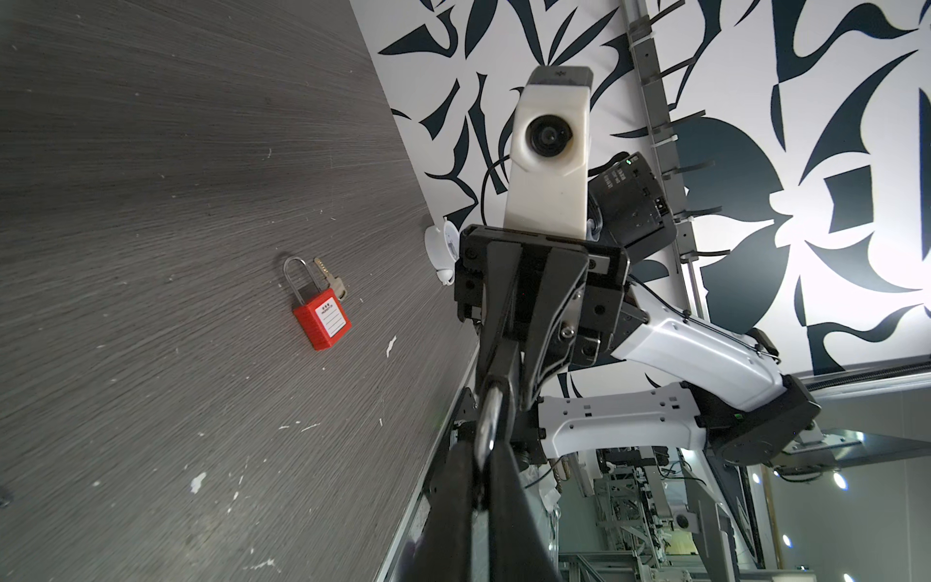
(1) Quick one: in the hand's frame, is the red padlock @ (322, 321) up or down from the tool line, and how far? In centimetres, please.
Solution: Go 8.8 centimetres down.
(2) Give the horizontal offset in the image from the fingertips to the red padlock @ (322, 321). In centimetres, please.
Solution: 14.6 centimetres left, roughly.
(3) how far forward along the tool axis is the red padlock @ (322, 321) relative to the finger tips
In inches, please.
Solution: 8.0 inches.
